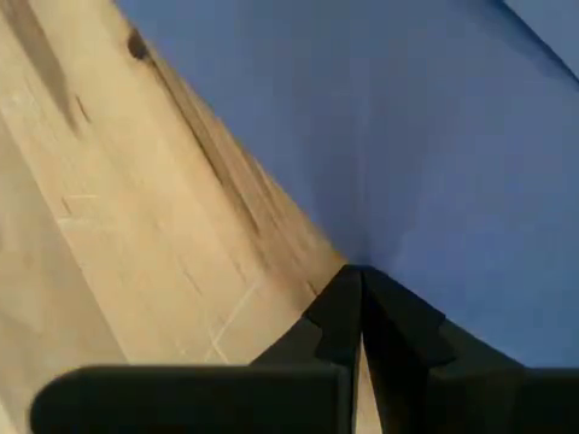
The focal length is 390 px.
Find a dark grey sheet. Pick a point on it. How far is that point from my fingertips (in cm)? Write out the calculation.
Where the fingertips would meet: pixel (369, 285), depth ≈ 10.9 cm
Dark grey sheet: pixel (471, 176), depth ≈ 10.6 cm
Ahead = object depth − fingertip depth = 10.6 − 10.9 = -0.3 cm
Right of the fingertips ≈ 2.7 cm
Down from the fingertips ≈ -3.0 cm
Distance = √(ahead² + right² + down²) = √((-0.3)² + 2.7² + (-3.0)²) = 4.0 cm
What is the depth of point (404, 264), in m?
0.11
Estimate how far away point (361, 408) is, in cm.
10.7
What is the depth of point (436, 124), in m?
0.11
